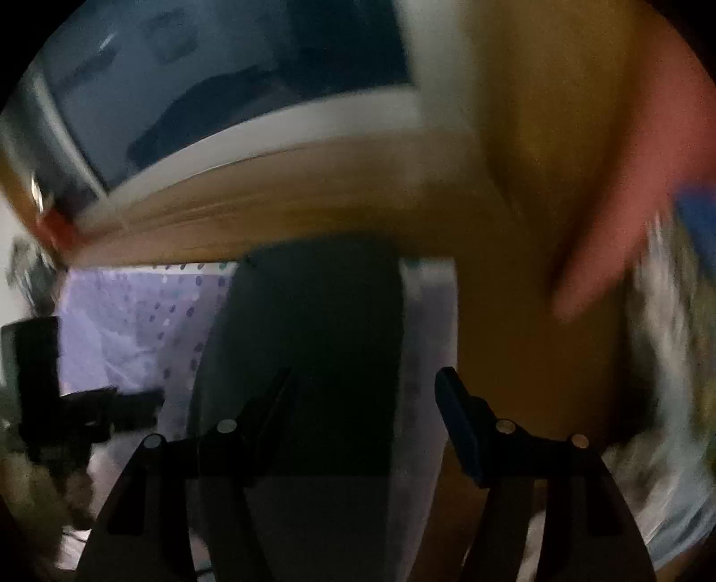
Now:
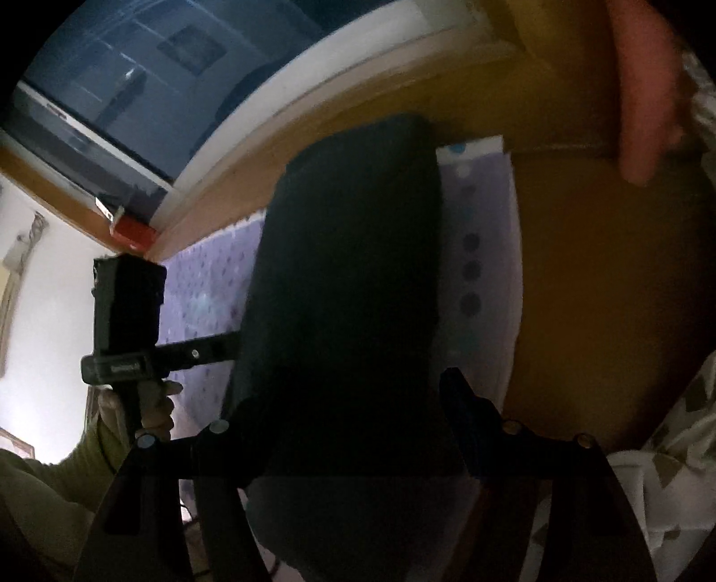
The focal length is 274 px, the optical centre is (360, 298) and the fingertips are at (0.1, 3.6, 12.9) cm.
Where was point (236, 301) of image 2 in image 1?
[168, 360]
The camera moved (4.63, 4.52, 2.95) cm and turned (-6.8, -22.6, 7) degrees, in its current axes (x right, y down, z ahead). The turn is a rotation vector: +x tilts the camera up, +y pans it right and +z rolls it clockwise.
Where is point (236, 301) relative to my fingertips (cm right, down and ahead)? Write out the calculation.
In image 1: (168, 360)
Lens distortion: too large to triangulate
Depth by eye ≈ 27.5 cm
Right of the camera ≈ -13.5 cm
Down from the camera ≈ 0.4 cm
From the fingertips = (right, down, depth) − fingertips = (-13.5, 0.4, 27.5) − (0.1, 3.6, 12.9) = (-13.6, -3.2, 14.6) cm
Between the fingers? no
